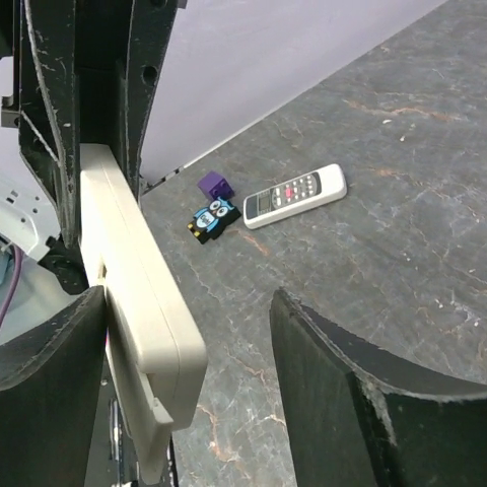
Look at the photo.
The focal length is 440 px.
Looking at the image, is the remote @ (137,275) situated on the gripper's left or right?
Should be left.
